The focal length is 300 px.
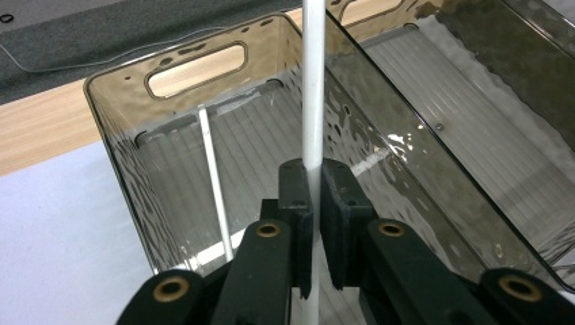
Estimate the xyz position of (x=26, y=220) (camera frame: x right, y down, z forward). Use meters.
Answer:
(-0.201, 0.044, 0.224)

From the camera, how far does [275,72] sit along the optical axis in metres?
0.289

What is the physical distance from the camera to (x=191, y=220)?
0.760 feet

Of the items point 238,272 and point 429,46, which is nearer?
point 238,272

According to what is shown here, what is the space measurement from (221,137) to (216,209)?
0.219 ft

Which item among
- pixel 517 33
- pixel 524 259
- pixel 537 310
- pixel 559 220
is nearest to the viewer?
pixel 537 310

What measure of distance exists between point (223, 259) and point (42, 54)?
1.344m

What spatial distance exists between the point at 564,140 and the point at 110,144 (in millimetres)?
377

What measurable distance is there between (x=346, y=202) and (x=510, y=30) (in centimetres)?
31.5

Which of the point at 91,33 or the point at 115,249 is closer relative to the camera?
the point at 115,249

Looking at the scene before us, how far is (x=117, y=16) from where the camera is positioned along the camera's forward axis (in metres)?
1.220

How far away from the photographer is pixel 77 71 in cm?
109.2

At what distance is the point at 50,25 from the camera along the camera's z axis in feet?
3.853

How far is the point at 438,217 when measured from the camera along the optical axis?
0.173 m

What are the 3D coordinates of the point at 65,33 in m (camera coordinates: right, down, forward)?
(-0.884, -0.518, 1.164)

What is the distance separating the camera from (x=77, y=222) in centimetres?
22.6

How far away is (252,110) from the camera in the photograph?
0.279m

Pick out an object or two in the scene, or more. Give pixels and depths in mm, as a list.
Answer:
- slim white plastic chopstick [312,87]: 87 mm
